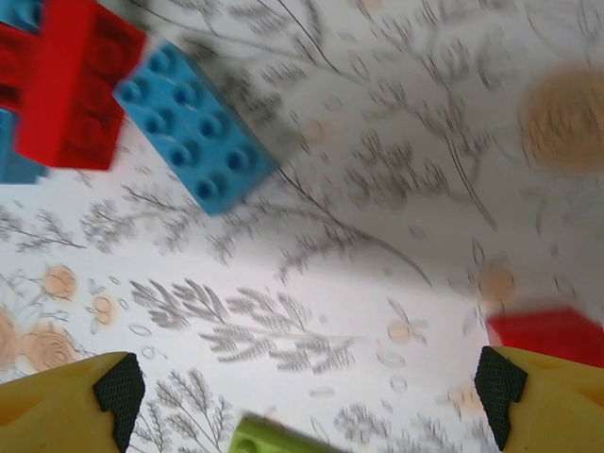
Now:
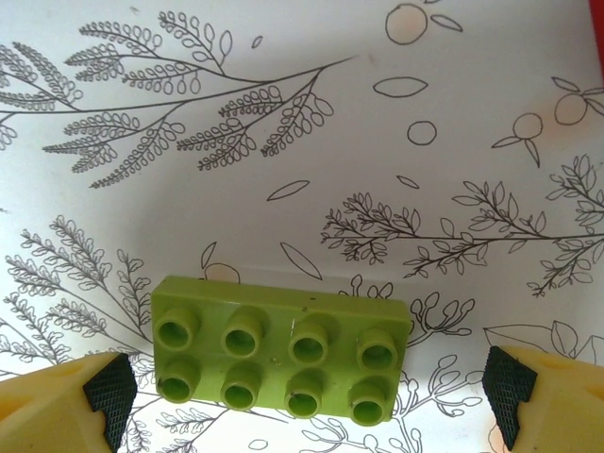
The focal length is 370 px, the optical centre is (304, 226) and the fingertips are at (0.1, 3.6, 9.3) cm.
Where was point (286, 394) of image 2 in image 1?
out of view
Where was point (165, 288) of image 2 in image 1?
[241, 429]
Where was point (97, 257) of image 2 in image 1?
[207, 396]
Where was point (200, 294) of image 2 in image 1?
[259, 438]
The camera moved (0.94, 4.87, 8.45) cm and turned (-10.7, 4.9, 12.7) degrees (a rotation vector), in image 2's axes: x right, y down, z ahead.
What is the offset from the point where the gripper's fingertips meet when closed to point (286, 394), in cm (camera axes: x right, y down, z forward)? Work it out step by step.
Same point in image 1: out of view, so can't triangulate
Depth by eye ≈ 9.3 cm
Right of the camera = (x - centre x) × depth / focal length = (286 - 304) × 9.3 / 370 = -0.5 cm
Down from the camera = (y - centre y) × depth / focal length = (394 - 226) × 9.3 / 370 = 4.2 cm
From the fingertips = (right, down, depth) - fingertips = (-0.5, 4.2, 9.3) - (0.1, 3.6, 9.3) = (-0.6, 0.6, 0.0) cm
If I closed now, would that point be between the fingertips? yes
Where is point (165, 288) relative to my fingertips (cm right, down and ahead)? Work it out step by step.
Same point in image 1: (241, 429)
Lens distortion: small
Without the rotation = (241, 429) rotated by (10.7, -4.9, -12.7) degrees = (251, 360)
Parallax in x = 251 - 165 = 86 px
Pixels from centre = 251 - 304 = -53 px
Depth = (focal length × move right - pixels from centre × move ahead) / parallax = (370 × 0.94 - (-53) × 8.45) / 86 = (347.8 - (-447.85)) / 86 = 795.65 / 86 = 9.3 cm
Right of the camera = (x - centre x) × depth / focal length = (165 - 304) × 9.3 / 370 = -3.5 cm
Down from the camera = (y - centre y) × depth / focal length = (288 - 226) × 9.3 / 370 = 1.6 cm
From the fingertips = (right, down, depth) - fingertips = (-3.5, 1.6, 9.3) - (0.1, 3.6, 9.3) = (-3.6, -2.0, 0.0) cm
If I closed now, would that point be between the fingertips? no
